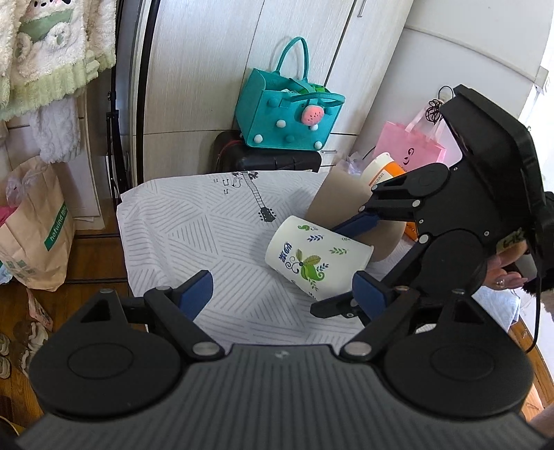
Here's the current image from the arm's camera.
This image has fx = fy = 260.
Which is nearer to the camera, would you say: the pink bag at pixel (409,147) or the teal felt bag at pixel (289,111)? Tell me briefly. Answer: the teal felt bag
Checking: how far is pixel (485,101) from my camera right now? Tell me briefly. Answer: Depth: 10.0 cm.
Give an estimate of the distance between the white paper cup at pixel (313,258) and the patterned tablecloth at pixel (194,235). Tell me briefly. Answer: 11.8 cm
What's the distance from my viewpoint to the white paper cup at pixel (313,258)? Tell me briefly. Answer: Roughly 20.6 cm.
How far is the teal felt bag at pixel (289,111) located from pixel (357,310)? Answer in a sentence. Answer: I get 64.2 cm.
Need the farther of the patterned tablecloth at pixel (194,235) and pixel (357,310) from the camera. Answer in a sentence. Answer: The patterned tablecloth at pixel (194,235) is more distant.
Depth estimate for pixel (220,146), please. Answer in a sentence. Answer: It's 79.5 cm away.
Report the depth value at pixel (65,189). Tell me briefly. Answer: Looks like 73.9 cm.
